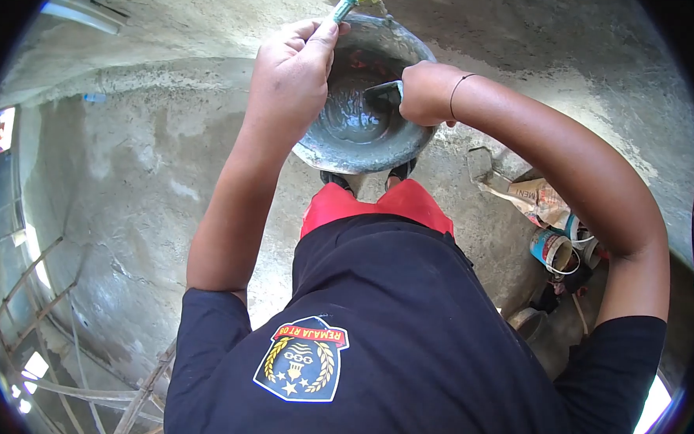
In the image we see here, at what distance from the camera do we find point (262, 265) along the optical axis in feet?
4.610

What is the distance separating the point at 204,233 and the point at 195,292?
0.288 feet

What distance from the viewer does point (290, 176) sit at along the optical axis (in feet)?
4.192

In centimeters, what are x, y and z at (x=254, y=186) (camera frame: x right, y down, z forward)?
(-7.6, -2.6, 18.9)

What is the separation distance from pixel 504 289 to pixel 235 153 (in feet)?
6.623

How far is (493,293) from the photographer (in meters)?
1.576

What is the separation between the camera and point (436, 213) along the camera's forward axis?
59.4cm

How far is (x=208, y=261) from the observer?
0.790 feet

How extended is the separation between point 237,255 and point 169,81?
146.1cm

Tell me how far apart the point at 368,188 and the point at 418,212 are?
757mm

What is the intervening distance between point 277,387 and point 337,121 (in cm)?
52.0

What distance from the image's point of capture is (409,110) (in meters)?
0.251

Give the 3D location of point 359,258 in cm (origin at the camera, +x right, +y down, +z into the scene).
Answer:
(1.7, 5.4, 31.6)

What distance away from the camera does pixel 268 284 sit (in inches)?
57.04

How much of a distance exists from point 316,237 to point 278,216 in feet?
3.032

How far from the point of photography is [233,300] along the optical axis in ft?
0.891

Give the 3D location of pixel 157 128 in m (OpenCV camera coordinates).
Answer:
(-1.176, -0.571, 1.089)

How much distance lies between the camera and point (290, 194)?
1.304 meters
